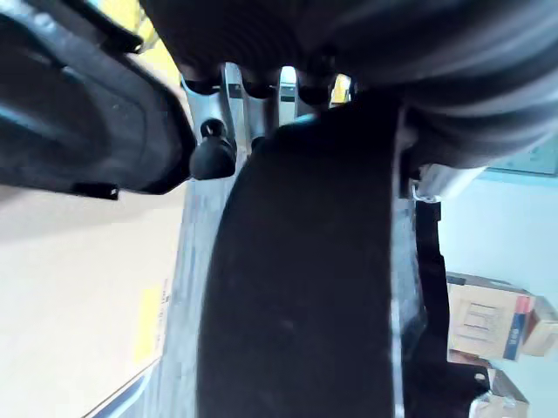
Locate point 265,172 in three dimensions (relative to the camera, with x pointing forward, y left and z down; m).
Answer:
(0.075, 0.005, -0.014)

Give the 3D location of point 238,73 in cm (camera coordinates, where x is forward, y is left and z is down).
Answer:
(9.5, 1.6, -5.3)

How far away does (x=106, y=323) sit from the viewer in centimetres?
31.7

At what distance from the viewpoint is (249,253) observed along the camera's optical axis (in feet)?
0.24

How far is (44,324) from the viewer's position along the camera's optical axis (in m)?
0.25

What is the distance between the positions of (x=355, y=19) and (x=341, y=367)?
0.239 ft

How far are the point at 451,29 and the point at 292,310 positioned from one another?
0.214 feet

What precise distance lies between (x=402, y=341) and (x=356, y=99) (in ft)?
0.54

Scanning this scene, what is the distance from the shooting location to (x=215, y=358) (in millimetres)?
72

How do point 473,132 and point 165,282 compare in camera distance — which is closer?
point 473,132

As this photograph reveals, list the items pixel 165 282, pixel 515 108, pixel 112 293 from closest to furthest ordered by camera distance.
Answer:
1. pixel 515 108
2. pixel 112 293
3. pixel 165 282

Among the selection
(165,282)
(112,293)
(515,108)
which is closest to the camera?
(515,108)

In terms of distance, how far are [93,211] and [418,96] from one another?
0.31 meters

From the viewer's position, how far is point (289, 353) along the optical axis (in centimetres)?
6.6

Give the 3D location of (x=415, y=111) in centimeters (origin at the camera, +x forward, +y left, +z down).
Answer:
(6.6, -3.1, -2.7)

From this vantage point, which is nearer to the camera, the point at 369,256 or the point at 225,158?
the point at 369,256

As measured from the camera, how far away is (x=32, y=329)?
0.24 meters

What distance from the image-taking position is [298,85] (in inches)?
3.63

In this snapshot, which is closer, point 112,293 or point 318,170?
point 318,170

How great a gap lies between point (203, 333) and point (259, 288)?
0.02m

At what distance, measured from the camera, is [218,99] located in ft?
0.33

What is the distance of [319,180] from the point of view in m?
0.07
